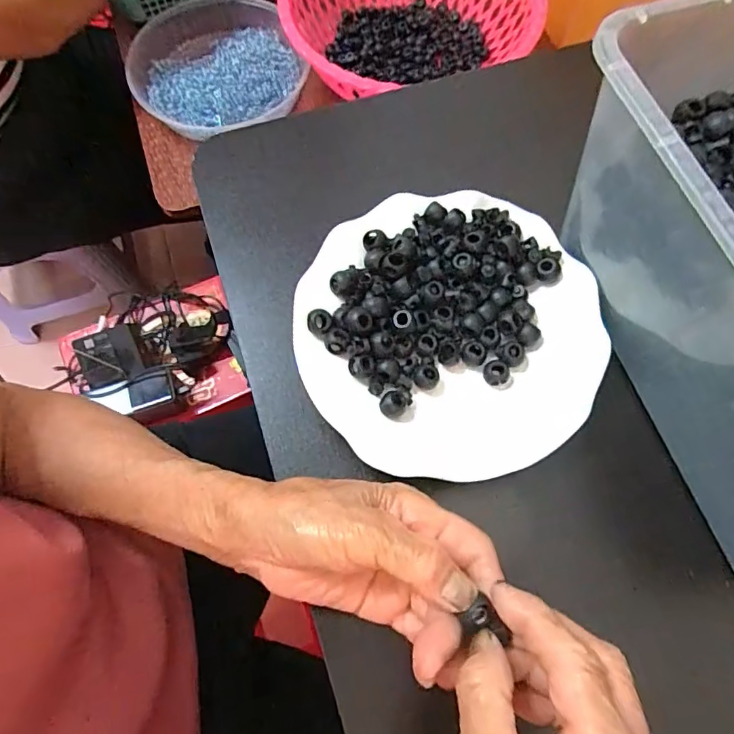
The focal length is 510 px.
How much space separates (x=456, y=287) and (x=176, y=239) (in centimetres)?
91.5

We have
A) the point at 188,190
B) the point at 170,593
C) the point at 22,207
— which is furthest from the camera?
the point at 22,207

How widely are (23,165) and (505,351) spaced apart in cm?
84.1

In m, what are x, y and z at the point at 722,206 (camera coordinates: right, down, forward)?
(0.134, -0.060, 0.193)

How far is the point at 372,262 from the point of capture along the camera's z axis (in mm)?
322

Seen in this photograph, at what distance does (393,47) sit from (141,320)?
0.525 m

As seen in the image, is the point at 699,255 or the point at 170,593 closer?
the point at 699,255

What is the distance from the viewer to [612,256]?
1.062 ft

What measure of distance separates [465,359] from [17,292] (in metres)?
1.114

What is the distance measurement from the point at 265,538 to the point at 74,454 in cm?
14.6

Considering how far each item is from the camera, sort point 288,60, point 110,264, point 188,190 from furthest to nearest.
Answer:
point 110,264, point 288,60, point 188,190

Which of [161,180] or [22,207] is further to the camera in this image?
[22,207]

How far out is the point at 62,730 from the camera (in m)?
0.267

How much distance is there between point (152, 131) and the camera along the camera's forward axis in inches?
26.79

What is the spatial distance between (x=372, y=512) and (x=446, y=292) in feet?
0.485

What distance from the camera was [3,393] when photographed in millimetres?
334

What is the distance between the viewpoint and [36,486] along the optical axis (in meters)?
0.322

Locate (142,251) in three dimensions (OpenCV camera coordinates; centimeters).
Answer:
(-48.0, -24.7, 109.7)

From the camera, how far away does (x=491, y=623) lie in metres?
0.222

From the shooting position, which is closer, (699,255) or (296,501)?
(296,501)

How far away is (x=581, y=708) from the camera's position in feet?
0.583

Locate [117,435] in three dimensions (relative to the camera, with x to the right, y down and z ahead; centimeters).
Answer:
(-15.3, 4.2, 31.6)

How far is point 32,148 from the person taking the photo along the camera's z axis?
790 mm
